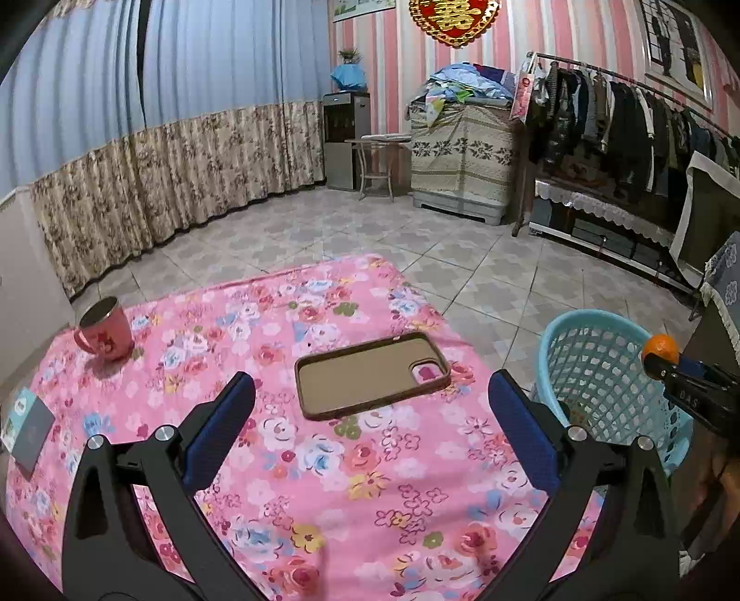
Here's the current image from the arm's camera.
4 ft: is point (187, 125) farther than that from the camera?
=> yes
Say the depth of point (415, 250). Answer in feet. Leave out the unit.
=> 5.2
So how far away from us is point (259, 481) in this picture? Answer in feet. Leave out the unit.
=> 0.6
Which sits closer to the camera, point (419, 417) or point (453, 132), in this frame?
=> point (419, 417)
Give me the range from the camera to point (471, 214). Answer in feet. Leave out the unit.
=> 6.5
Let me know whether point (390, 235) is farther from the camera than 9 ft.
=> no
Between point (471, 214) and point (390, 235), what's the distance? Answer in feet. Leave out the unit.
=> 2.3
